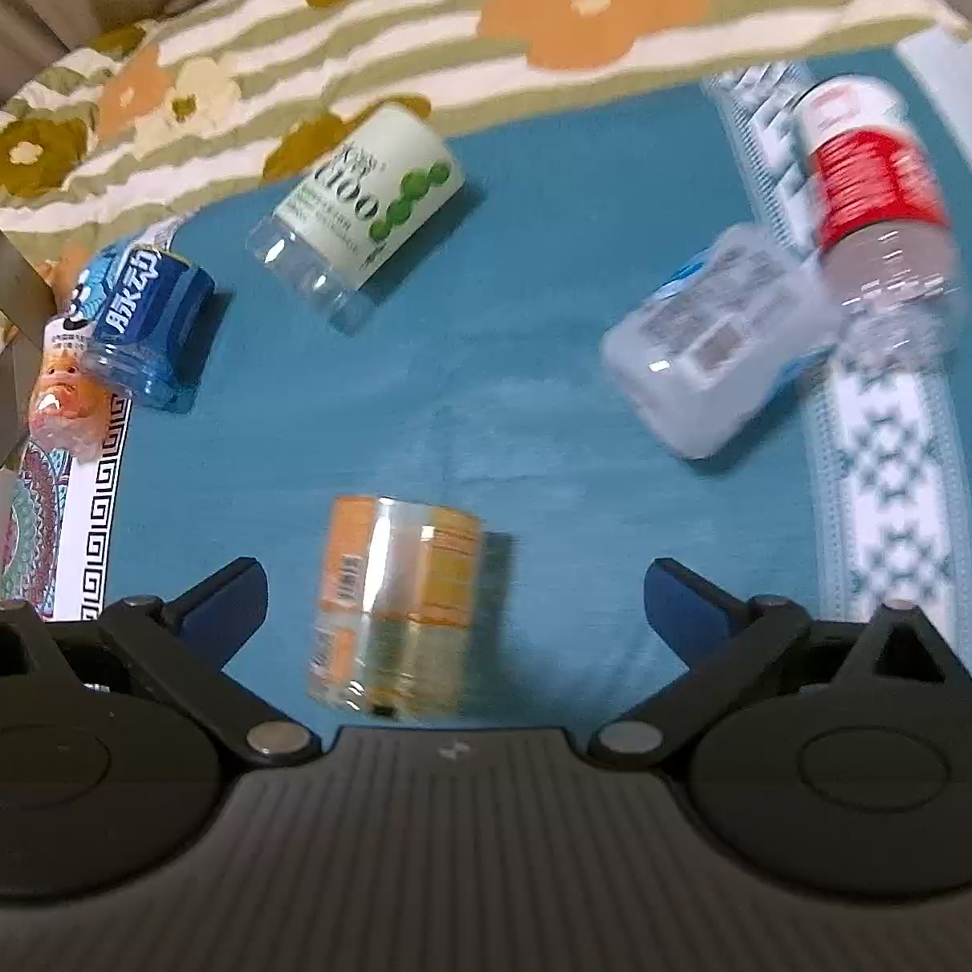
To push the orange-pink cup at pixel (63, 403) away from the red-and-white labelled cup at pixel (873, 194), should I put my hand on the left or right side of the orange-pink cup at pixel (63, 403), as seen from the camera?
Answer: right
Someone named the side of the red-and-white labelled cup at pixel (873, 194) that the orange-pink cup at pixel (63, 403) is on and got it right. Which side did they name, right or left?
Answer: left
Scanning this photo from bottom to top, which do you reach first, the orange-pink cup at pixel (63, 403) or the red-and-white labelled cup at pixel (873, 194)?
Answer: the orange-pink cup
